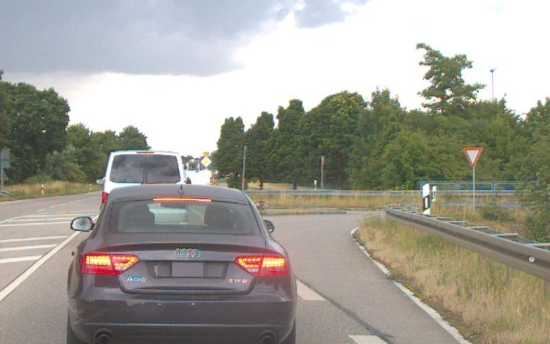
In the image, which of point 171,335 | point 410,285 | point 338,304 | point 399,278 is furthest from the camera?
point 399,278

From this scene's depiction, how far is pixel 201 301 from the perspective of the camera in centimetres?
758

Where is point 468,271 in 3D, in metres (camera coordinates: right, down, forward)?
(2.65, 1.30, 14.84)

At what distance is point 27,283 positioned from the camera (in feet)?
46.9

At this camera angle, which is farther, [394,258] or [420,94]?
[420,94]

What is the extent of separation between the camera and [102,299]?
24.5 ft

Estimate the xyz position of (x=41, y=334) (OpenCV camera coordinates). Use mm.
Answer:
(-2217, 1475, 9932)

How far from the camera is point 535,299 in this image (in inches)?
452

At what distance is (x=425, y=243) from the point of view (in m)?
19.2

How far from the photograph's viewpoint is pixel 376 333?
10.4m

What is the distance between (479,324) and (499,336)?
0.71m

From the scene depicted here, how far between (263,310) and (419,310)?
4.70 metres

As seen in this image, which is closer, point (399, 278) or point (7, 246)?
point (399, 278)

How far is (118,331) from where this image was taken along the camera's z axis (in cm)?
751

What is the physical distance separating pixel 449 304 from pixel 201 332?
5213mm

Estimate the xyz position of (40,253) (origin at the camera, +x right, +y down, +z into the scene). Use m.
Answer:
(-4.44, 1.48, 19.84)

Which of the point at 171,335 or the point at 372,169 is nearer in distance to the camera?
the point at 171,335

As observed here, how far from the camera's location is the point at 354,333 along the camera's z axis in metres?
10.4

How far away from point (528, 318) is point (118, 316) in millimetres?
4342

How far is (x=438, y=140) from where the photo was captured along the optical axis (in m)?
70.0

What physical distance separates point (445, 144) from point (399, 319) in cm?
5937

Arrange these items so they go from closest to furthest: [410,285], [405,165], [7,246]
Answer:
[410,285]
[7,246]
[405,165]

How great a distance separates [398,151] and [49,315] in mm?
58060
